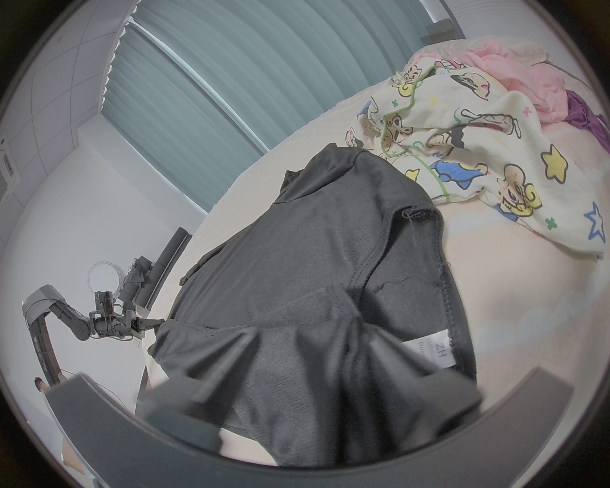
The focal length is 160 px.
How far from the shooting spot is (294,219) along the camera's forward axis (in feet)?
0.736

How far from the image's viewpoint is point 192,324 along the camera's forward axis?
219 millimetres

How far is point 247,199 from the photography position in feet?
1.766

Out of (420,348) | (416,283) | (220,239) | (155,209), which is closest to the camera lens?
(420,348)

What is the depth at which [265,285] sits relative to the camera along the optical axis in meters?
0.181

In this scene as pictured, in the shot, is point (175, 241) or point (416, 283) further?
point (175, 241)

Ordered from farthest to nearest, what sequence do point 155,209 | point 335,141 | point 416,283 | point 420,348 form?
point 155,209 > point 335,141 > point 416,283 > point 420,348

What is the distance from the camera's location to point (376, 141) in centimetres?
20.6

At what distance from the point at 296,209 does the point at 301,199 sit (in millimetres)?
20

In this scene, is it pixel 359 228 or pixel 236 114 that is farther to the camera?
pixel 236 114

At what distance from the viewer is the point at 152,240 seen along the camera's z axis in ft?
6.049

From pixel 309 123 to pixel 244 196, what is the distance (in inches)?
26.92

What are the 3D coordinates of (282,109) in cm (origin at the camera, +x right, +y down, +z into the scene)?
(-18.9, -115.0, 115.2)

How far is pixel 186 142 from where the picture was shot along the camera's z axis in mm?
1453

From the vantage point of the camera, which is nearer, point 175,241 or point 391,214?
point 391,214

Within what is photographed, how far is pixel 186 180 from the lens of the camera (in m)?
1.887

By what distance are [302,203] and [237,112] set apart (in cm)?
163.0

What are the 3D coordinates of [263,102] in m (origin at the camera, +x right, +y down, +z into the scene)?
(-0.357, -1.218, 1.118)

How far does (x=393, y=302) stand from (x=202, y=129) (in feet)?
6.889

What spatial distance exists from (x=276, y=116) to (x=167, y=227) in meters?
2.115

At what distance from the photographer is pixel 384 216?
0.113 metres

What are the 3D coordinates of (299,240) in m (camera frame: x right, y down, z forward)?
(-0.006, -0.005, 0.190)

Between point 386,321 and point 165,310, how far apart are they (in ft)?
2.258
